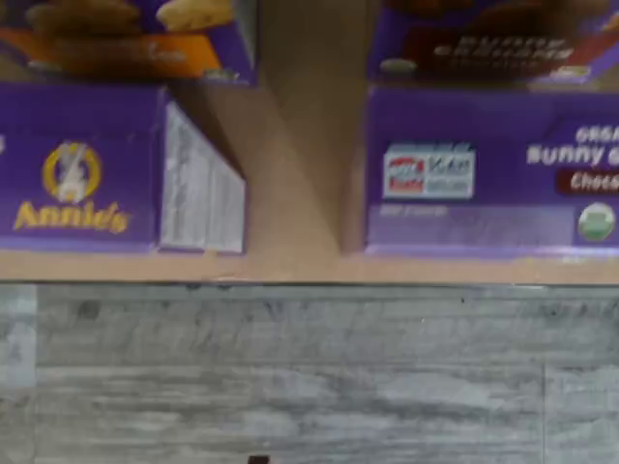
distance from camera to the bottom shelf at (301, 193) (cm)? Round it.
Approximately 36 cm.
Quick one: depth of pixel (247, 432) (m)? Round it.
Roughly 0.43 m from the viewpoint.
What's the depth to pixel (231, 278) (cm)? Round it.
About 37 cm from the camera.
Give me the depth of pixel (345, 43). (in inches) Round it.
I'd say 14 in.
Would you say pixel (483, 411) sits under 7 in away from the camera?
No.
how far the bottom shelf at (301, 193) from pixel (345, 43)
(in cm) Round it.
About 10 cm apart.
